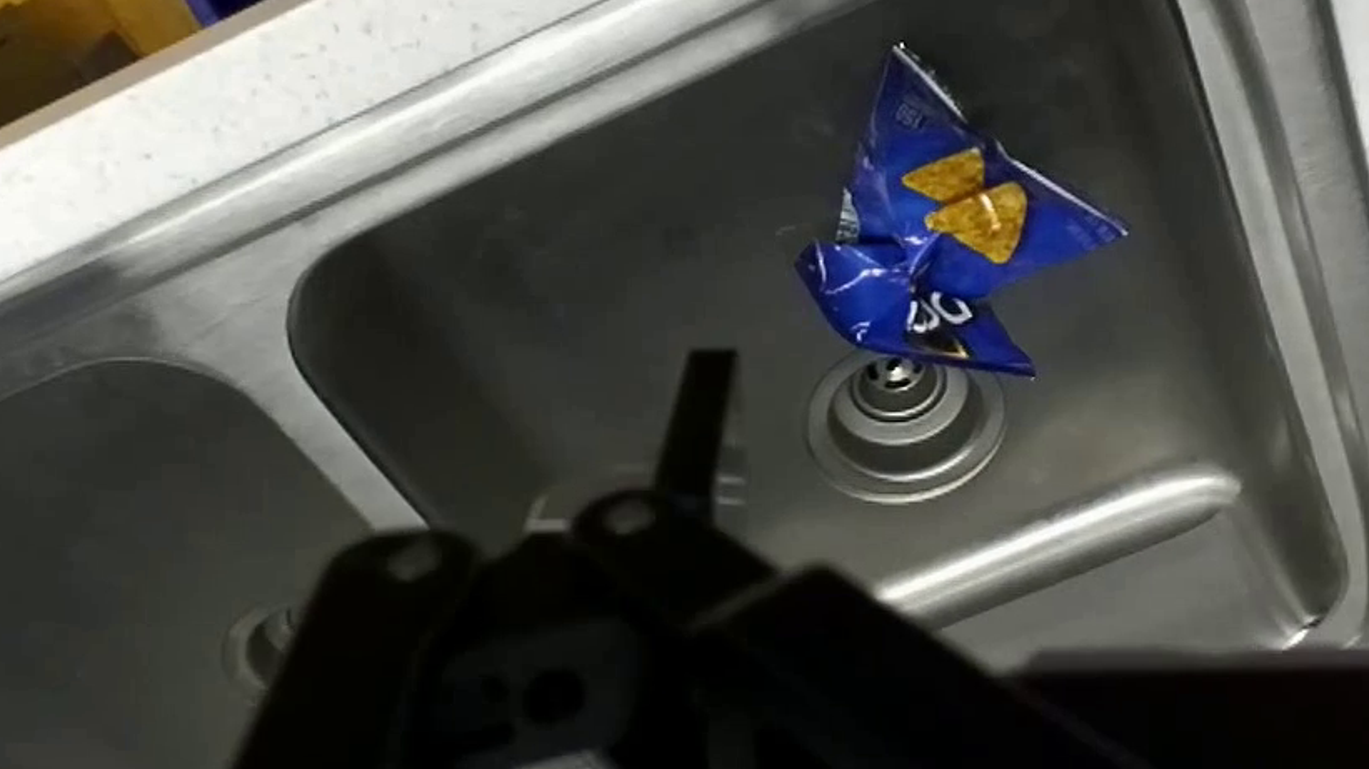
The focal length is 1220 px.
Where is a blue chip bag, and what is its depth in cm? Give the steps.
Position in the image: (957, 219)
Opposite edges: (872, 349), (1002, 149)
Apparent size = sqrt((1002 - 872)**2 + (349 - 149)**2) = 239 px
Real size ~ 11.2 cm
Depth = focal length * real size / apparent size = 1220 * 11.2 / 239 = 57.2 cm
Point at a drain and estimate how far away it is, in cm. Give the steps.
Position in the image: (906, 419)
Opposite edges: (808, 420), (999, 441)
Apparent size = sqrt((999 - 808)**2 + (441 - 420)**2) = 192 px
Real size ~ 11.1 cm
Depth = focal length * real size / apparent size = 1220 * 11.1 / 192 = 70.5 cm
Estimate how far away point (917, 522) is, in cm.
71.7
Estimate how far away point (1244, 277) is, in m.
0.506
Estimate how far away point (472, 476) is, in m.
0.569
